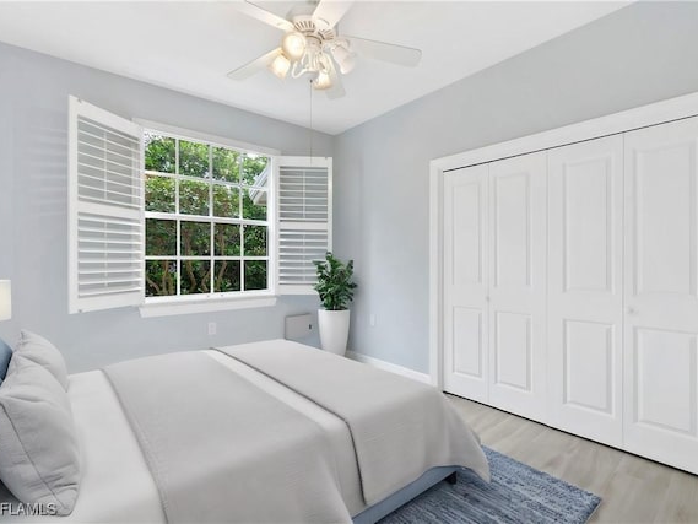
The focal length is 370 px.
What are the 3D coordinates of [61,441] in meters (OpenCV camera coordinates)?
(-0.90, 0.56, 1.19)

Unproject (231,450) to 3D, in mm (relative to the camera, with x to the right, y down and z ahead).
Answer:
(-419, 676, 1331)

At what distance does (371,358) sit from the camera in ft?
14.1

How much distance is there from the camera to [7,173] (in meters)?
2.84

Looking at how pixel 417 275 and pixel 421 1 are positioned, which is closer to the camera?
pixel 421 1

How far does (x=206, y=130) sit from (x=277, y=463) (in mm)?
3524

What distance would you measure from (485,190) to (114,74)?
135 inches

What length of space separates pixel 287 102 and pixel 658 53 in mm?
3057

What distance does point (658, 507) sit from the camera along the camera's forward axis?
1799 mm

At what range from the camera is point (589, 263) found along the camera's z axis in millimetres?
2483

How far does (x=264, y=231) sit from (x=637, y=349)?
376 centimetres

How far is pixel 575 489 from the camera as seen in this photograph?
1949mm

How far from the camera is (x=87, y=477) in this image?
123 cm

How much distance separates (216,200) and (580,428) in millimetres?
3972

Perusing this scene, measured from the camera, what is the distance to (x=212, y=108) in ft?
12.9

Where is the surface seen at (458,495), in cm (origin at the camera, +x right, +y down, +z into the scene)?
(58, 124, 193)

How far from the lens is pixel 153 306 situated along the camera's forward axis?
141 inches

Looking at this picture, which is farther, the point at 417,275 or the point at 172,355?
the point at 417,275

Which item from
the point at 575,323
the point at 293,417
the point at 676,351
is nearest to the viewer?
the point at 293,417

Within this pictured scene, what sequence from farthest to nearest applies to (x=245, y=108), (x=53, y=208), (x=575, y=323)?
(x=245, y=108)
(x=53, y=208)
(x=575, y=323)

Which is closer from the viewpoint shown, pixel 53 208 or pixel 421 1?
pixel 421 1

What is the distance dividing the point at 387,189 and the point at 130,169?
2.49 metres

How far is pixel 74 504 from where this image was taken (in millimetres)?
1103
